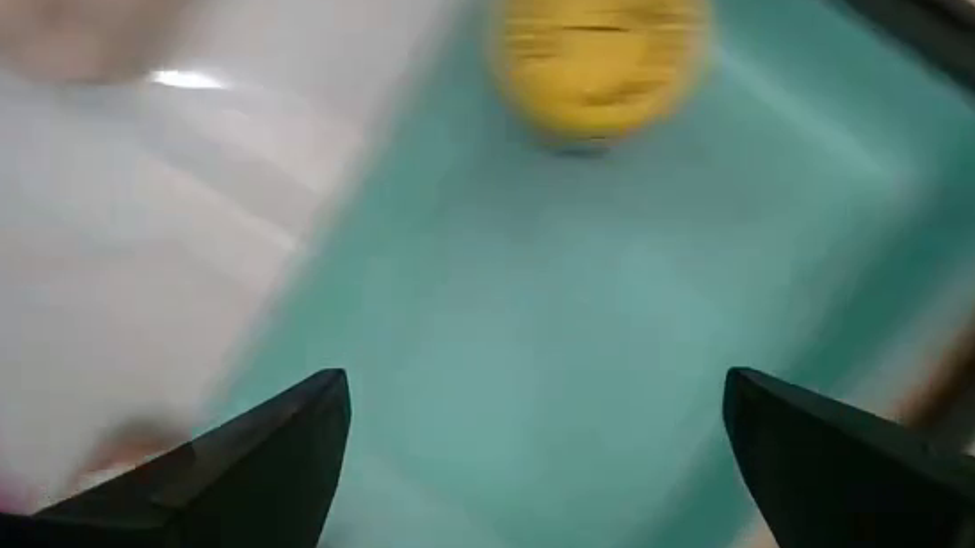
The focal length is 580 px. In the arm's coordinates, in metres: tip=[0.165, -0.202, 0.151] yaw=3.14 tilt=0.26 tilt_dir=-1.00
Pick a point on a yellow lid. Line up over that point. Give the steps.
Yellow lid: at (602, 32)
Where the gripper would land: (561, 287)
Offset right in the image ≈ 0.011 m
Offset up in the image ≈ 0.078 m
Image right, in the arm's axes = (cos(yaw), sin(yaw)) = (cos(3.14), sin(3.14)) = (-1.000, 0.002)
Image up, in the arm's axes = (-sin(yaw), cos(yaw)) = (-0.002, -1.000)
Move = offset right × image right + offset up × image up = 0.011 × (-1.000, 0.002) + 0.078 × (-0.002, -1.000) = (-0.011, -0.078) m
New position = tip + move = (0.165, -0.202) + (-0.011, -0.078) = (0.154, -0.280) m
Length of the move = √((-0.011)² + (-0.078)²) = 0.079 m
Lined up already (within 0.02 m)? 0.079 ≥ 0.02, so no
